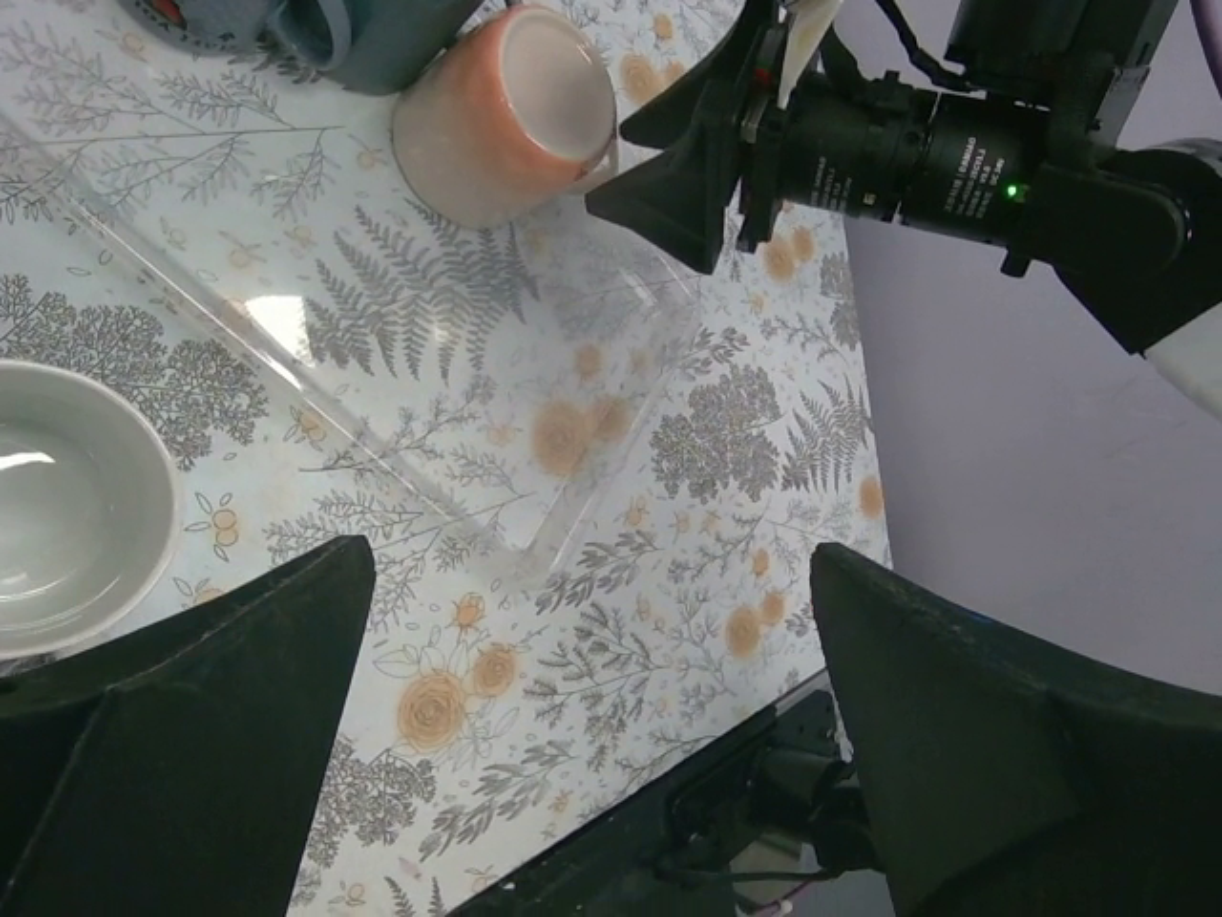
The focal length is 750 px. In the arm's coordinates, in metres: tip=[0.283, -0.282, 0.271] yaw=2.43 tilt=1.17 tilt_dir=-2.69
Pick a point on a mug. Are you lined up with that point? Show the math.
Mug: at (506, 128)
Where the gripper would land, going straight down: (213, 557)
Offset right in the image ≈ 0.085 m
Offset up in the image ≈ 0.195 m
Image right, in the arm's axes = (cos(yaw), sin(yaw)) = (cos(2.43), sin(2.43)) = (-0.757, 0.653)
Image up, in the arm's axes = (-sin(yaw), cos(yaw)) = (-0.653, -0.757)
Move = offset right × image right + offset up × image up = 0.085 × (-0.757, 0.653) + 0.195 × (-0.653, -0.757) = (-0.192, -0.092) m
Goal = tip + move = (0.283, -0.282) + (-0.192, -0.092) = (0.091, -0.374) m
Distance to move = √((-0.192)² + (-0.092)²) = 0.213 m
Lined up (within 0.02 m)? 0.213 ≥ 0.02, so no
